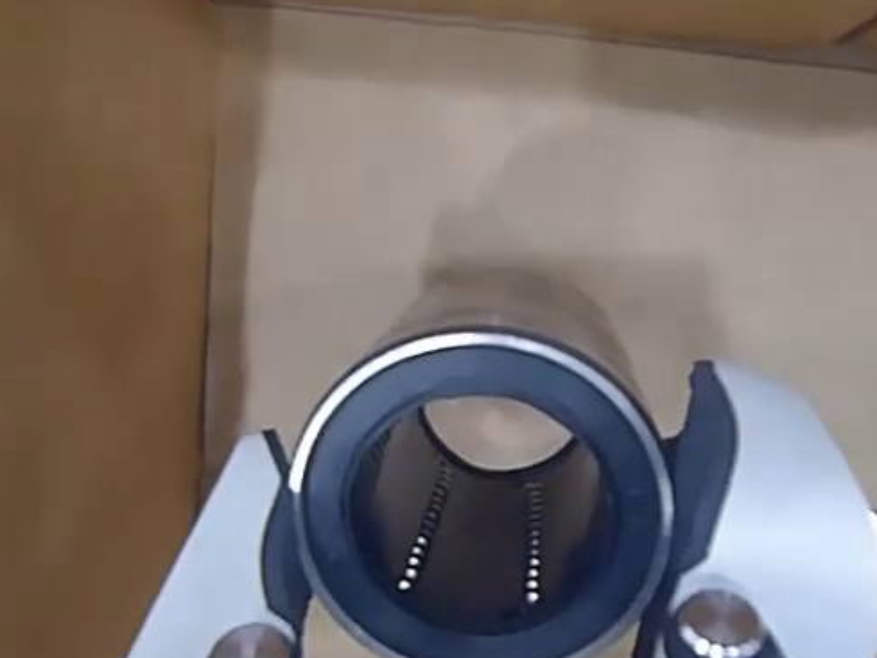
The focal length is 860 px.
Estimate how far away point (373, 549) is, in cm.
11.5
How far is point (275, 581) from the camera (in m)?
0.10
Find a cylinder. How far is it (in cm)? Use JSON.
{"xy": [433, 535], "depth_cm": 13.5}
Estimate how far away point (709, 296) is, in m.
0.21
